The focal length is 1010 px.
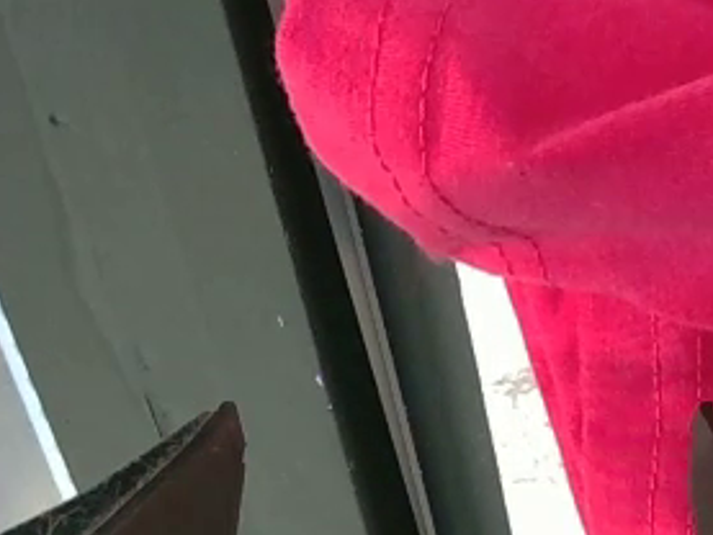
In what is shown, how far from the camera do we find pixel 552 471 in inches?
7.29

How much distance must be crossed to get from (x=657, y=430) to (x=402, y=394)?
2.71 inches

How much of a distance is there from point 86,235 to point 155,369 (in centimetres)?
3.6

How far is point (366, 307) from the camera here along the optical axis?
21.1 cm

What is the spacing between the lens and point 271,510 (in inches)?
9.69

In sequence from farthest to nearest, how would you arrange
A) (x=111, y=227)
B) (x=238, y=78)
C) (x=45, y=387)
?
(x=45, y=387) → (x=111, y=227) → (x=238, y=78)

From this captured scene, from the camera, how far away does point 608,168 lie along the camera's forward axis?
0.350 ft

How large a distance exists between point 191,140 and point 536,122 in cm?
11.3

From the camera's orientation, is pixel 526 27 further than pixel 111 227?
No

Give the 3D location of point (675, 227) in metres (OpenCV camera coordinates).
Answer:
(0.035, -0.004, 0.109)

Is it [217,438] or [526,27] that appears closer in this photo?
[526,27]

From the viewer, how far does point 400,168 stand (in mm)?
119

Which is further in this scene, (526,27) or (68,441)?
(68,441)

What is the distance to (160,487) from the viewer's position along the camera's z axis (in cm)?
11.6

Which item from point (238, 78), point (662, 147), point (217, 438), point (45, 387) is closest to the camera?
point (662, 147)

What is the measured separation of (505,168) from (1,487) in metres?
0.281

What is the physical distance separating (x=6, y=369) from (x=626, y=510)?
206 mm

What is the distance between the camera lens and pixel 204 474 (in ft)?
0.432

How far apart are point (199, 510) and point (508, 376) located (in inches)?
2.83

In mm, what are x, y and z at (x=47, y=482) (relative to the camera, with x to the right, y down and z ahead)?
(-94, 67, 321)

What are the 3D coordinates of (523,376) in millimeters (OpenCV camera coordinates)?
(31, 20, 181)

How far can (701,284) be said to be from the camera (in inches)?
4.50

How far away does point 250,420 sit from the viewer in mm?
237
